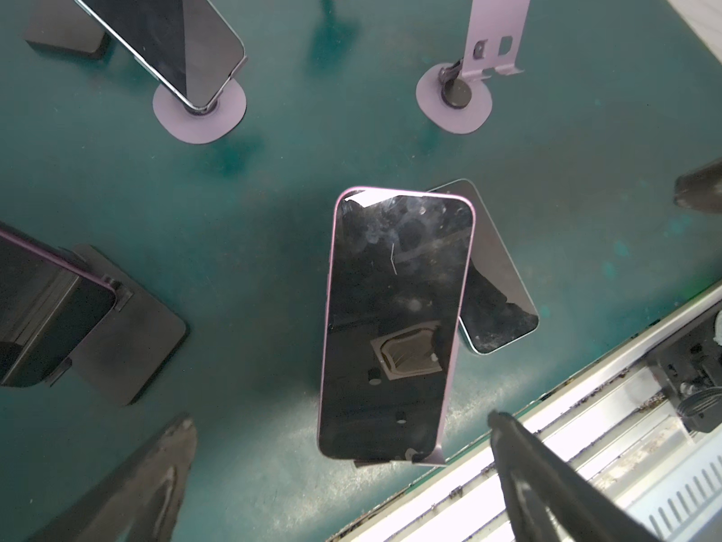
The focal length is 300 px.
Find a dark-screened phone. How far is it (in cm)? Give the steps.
Location: (396, 329)
Opposite edges: (388, 461), (407, 191)
Apparent span = √((407 - 388)² + (461 - 191)²) = 271 px
Real span ≈ 14.4 cm
Distance = focal length × real span / apparent span = 300 × 14.4 / 271 = 15.9 cm
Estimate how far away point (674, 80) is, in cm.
38.1
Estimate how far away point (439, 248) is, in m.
0.152
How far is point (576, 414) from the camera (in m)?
0.263
